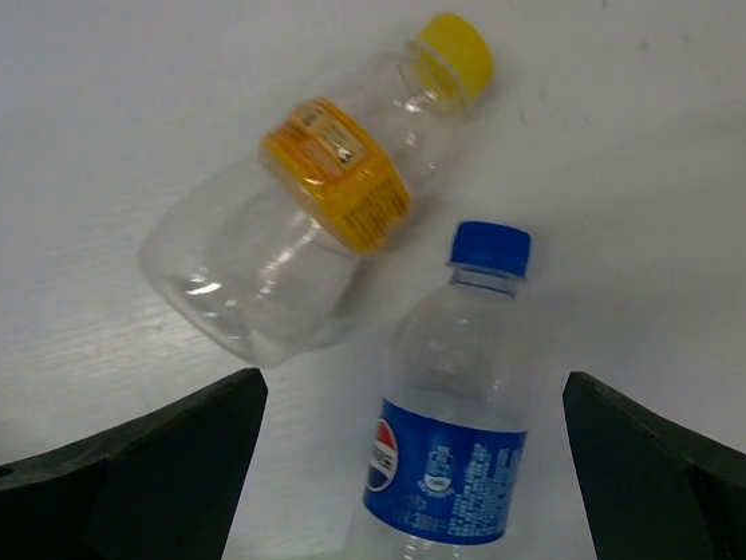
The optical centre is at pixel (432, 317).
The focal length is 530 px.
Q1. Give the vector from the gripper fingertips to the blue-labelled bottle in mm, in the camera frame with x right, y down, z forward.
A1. (2, 62, 31)

